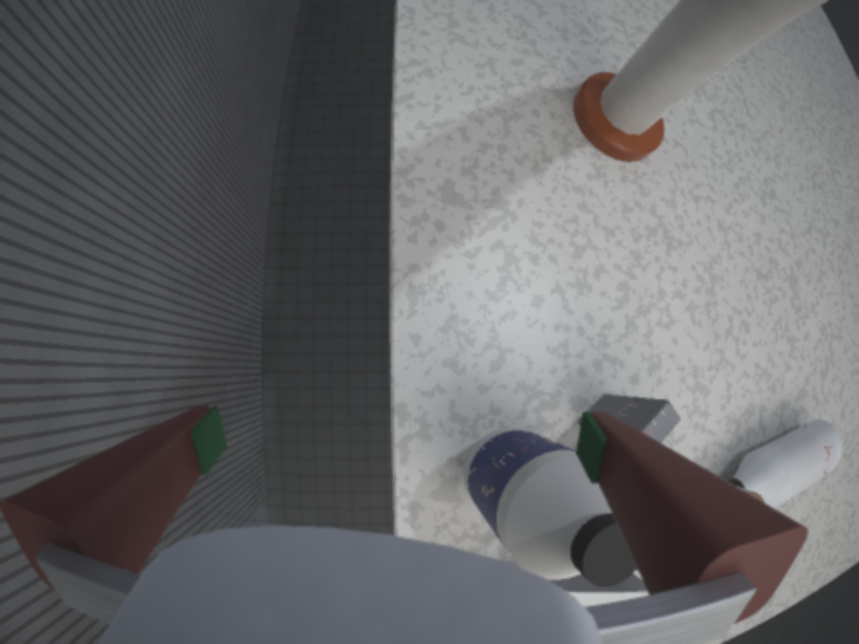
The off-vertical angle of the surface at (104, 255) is 0°.
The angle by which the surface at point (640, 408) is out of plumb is 0°.
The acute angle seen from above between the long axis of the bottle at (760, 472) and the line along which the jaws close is 9°.
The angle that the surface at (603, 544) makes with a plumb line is 89°.
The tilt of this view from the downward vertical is 8°.
